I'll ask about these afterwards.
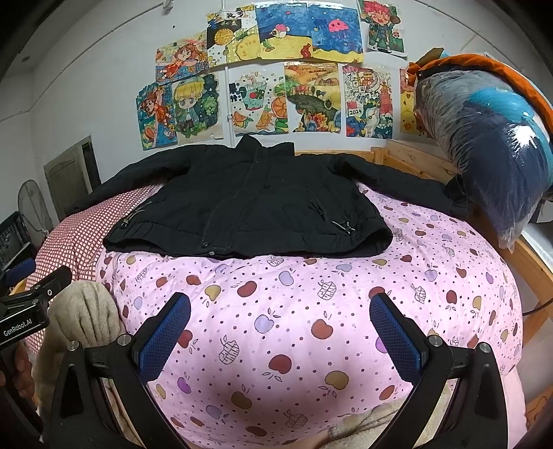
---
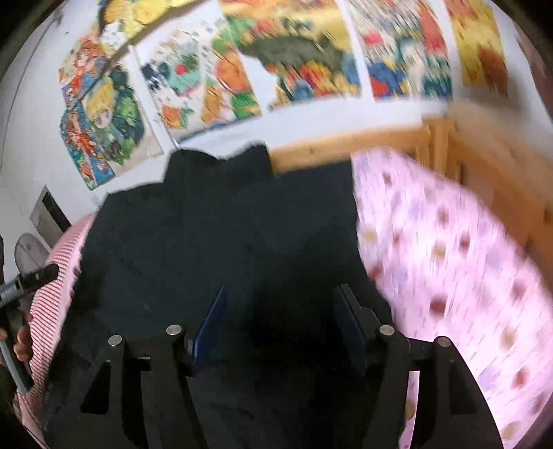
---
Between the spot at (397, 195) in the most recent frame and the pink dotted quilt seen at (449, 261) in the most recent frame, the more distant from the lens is the spot at (397, 195) in the most recent frame.
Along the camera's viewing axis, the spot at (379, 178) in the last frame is 10 inches out.
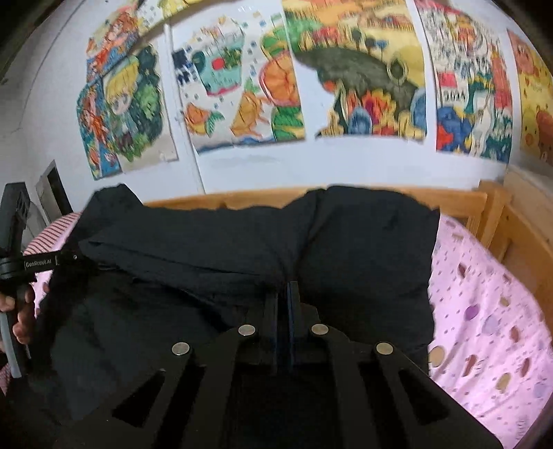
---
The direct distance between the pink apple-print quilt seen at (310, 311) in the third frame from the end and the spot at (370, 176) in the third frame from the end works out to 15 inches.
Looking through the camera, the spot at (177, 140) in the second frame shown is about 20 inches away.
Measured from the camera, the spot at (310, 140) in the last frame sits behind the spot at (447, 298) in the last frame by 9 inches.
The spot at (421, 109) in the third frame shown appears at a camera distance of 11 inches.
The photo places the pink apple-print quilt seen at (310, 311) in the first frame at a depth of 7 inches.
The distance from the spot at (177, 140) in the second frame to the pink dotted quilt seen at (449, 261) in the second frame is 25 inches.
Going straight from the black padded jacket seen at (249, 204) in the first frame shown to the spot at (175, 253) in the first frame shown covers 6 inches.
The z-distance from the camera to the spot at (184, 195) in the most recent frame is 21 inches.
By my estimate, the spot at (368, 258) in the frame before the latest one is 8 inches from the camera.
